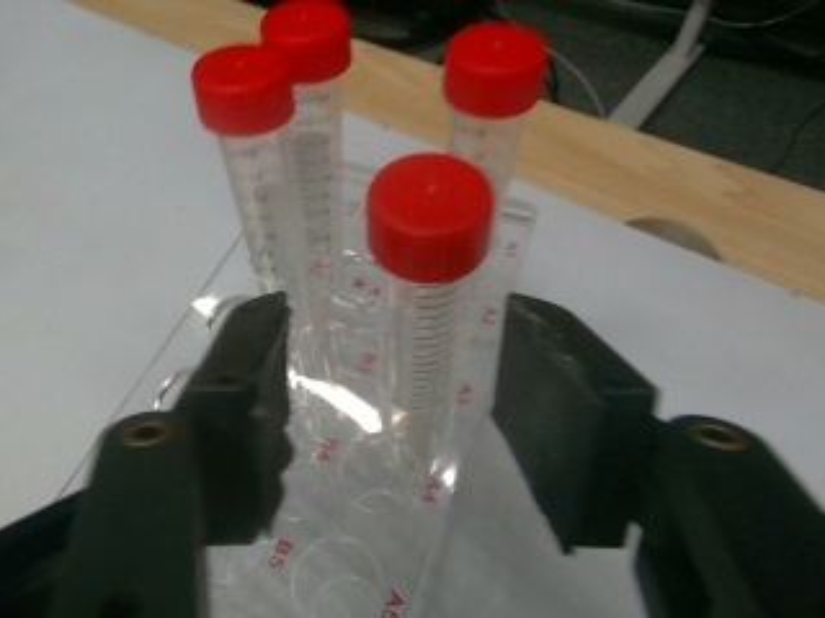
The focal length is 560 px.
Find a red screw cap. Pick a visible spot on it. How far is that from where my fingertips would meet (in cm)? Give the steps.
Where the fingertips would meet: pixel (383, 341), depth ~ 11.2 cm
Red screw cap: pixel (243, 70), depth ~ 11.4 cm
Ahead = object depth - fingertip depth = 11.4 - 11.2 = 0.2 cm
Right of the fingertips ~ -2.8 cm
Down from the fingertips ~ -5.5 cm
Straight-line distance = sqrt(ahead**2 + right**2 + down**2) = sqrt(0.2**2 + (-2.8)**2 + (-5.5)**2) = 6.2 cm
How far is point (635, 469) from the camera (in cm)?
7.1
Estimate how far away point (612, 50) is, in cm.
146.2
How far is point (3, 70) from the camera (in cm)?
37.1
